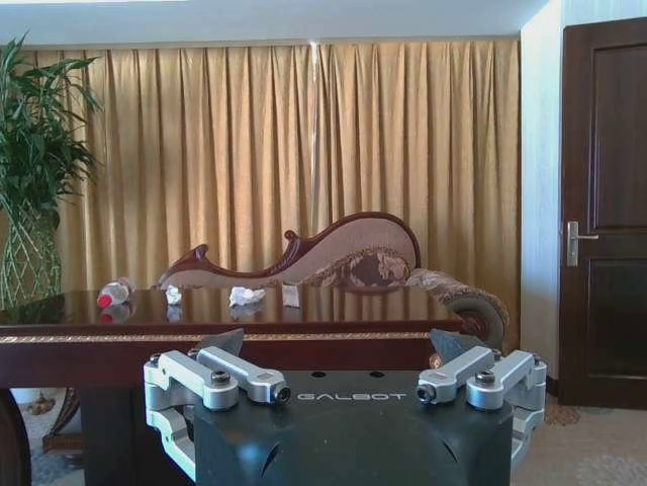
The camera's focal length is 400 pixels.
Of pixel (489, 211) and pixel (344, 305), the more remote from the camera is pixel (489, 211).
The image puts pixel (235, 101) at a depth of 2.98 m.
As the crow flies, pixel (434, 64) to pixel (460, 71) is 0.21 m.
